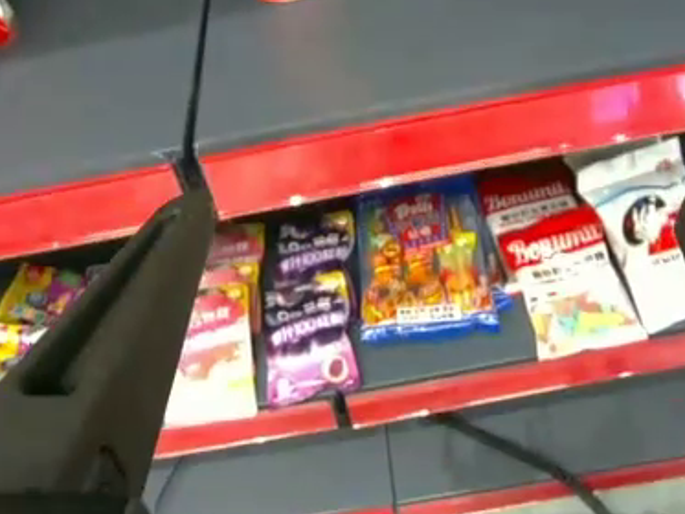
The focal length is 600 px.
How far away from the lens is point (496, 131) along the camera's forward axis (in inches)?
13.55

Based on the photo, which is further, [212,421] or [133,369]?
[212,421]

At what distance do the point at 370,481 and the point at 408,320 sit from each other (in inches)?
17.45

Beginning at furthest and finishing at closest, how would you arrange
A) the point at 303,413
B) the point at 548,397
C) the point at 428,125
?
1. the point at 548,397
2. the point at 303,413
3. the point at 428,125

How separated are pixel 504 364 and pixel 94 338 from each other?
616mm

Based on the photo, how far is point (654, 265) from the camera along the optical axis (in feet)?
2.141

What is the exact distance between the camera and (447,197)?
2.523 feet

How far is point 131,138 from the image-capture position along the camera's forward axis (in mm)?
384

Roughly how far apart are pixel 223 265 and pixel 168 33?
1.282 ft

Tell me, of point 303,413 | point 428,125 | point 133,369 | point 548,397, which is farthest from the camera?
point 548,397

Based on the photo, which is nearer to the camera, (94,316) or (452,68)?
(94,316)

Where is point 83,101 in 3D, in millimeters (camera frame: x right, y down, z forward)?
(-173, -105, 421)

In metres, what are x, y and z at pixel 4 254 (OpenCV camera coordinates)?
(-0.218, -0.002, 0.414)

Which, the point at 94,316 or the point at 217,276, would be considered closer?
the point at 94,316

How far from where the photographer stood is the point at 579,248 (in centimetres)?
66.9

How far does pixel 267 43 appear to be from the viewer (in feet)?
1.355

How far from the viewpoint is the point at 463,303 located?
0.679m

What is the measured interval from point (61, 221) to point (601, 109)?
1.114 ft

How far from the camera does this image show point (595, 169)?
0.703 m

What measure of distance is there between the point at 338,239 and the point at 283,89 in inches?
16.30

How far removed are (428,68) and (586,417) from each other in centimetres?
81.4

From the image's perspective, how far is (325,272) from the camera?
2.491ft

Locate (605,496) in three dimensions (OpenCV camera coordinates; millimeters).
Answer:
(439, 401, 975)
